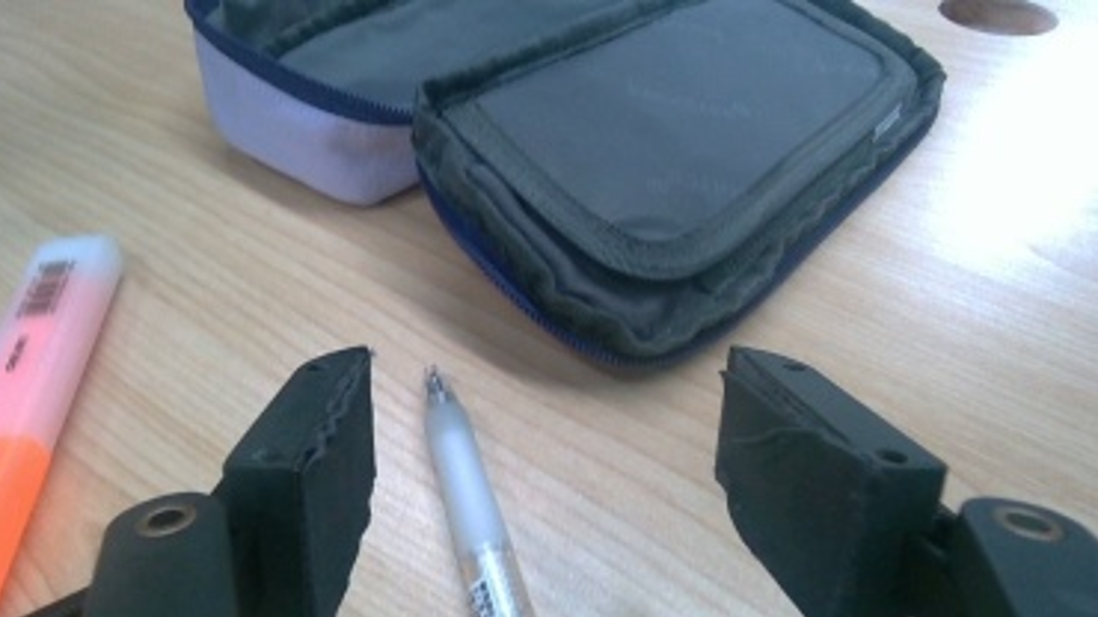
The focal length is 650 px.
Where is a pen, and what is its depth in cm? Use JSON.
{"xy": [503, 606], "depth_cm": 12.7}
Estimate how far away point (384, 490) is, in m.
0.155
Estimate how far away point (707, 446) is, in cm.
16.0
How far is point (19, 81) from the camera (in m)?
0.304
